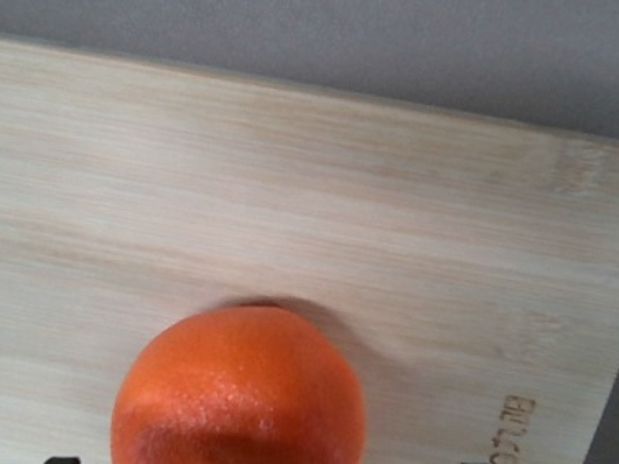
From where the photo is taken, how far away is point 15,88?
195 mm

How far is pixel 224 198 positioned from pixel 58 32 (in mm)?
73

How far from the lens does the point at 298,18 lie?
191 millimetres

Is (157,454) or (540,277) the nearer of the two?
(157,454)

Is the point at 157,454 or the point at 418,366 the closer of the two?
the point at 157,454

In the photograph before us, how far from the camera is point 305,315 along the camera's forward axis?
8.15 inches

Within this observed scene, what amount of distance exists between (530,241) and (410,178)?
4.1cm

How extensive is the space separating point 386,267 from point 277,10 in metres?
0.08

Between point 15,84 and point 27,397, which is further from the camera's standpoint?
point 27,397

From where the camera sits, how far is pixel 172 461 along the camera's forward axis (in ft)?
0.54

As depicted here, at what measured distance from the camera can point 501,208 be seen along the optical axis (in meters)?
0.19

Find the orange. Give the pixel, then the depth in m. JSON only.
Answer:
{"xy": [237, 435], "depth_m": 0.161}

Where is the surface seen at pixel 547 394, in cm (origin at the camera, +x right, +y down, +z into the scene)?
(7.8, 5.3, 20.6)

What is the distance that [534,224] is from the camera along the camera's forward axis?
0.622 ft

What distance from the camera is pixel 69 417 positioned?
23.0 cm

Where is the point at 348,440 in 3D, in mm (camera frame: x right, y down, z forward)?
(11, 57, 173)

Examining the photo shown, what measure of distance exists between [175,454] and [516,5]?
156mm

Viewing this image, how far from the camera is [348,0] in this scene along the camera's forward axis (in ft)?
0.62
